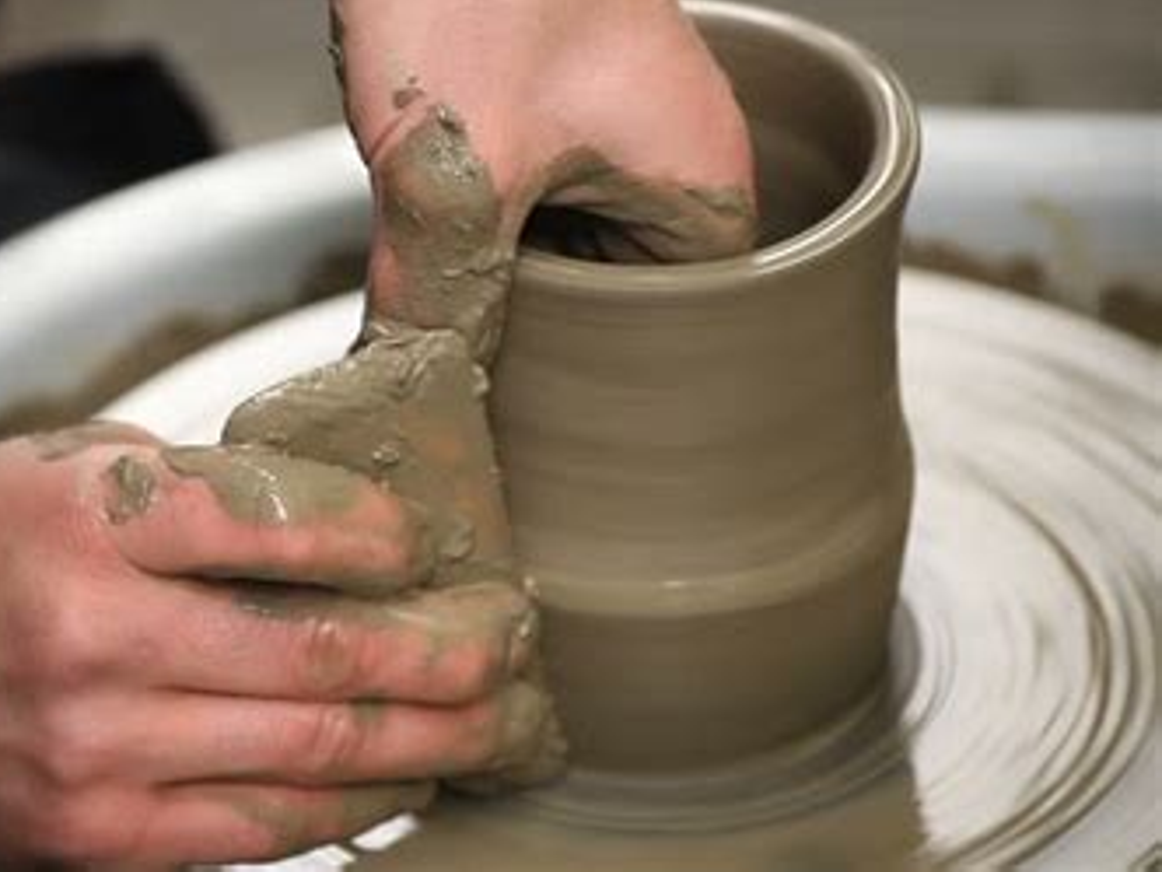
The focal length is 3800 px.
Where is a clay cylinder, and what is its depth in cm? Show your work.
Position in the image: (726, 432)
Edge pixels: (649, 768), (810, 26)
Size in the image = sqrt((810 - 649)^2 + (768 - 26)^2) = 759 px
Actual size: about 17.0 cm
Depth = focal length * actual size / size in the image = 3800 * 17.0 / 759 = 85.1 cm
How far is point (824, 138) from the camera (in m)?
0.89
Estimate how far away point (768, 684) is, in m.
0.87
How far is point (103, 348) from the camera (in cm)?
114.0
